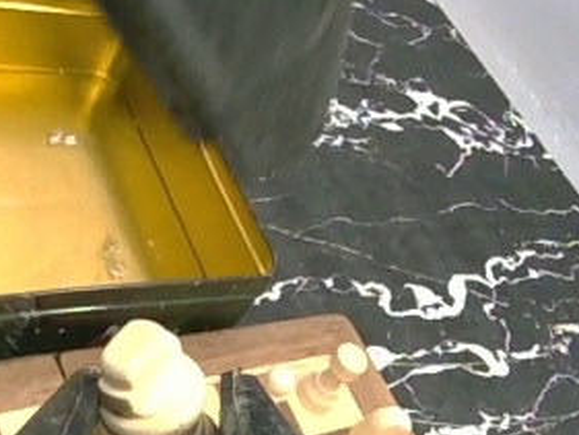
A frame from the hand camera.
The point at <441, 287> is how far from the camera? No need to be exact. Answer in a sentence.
It's roughly 20 inches from the lens.
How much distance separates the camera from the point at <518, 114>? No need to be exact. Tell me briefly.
Roughly 27 inches from the viewpoint.
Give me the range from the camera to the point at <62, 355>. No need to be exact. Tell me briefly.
12 inches, roughly.
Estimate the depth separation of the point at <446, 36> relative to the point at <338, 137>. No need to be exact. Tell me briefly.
Something like 6 inches.
